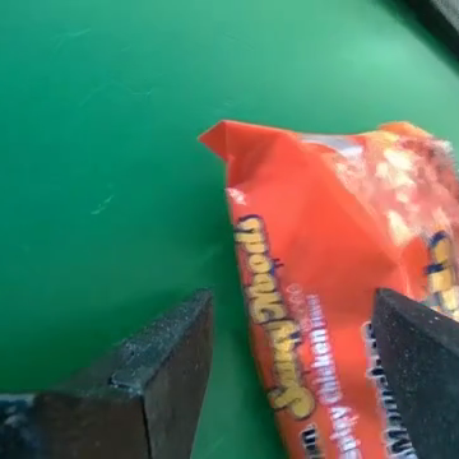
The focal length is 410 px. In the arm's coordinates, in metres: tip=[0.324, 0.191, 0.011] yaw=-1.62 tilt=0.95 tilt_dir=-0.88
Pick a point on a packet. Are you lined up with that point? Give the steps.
Packet: at (356, 306)
Going straight down, the gripper lands at: (295, 305)
Error right in the image ≈ 0.011 m
Error up in the image ≈ 0.000 m
Image right, in the arm's axes = (cos(yaw), sin(yaw)) = (cos(-1.62), sin(-1.62)) = (-0.049, -0.999)
Image up, in the arm's axes = (-sin(yaw), cos(yaw)) = (0.999, -0.049)
Move = error right × image right + error up × image up = 0.011 × (-0.049, -0.999) + 0.000 × (0.999, -0.049) = (-0.001, -0.011) m
Goal = tip + move = (0.324, 0.191) + (-0.001, -0.011) = (0.323, 0.180) m
Length of the move = √((-0.001)² + (-0.011)²) = 0.011 m
Lined up (within 0.02 m)? 0.011 < 0.02, so yes
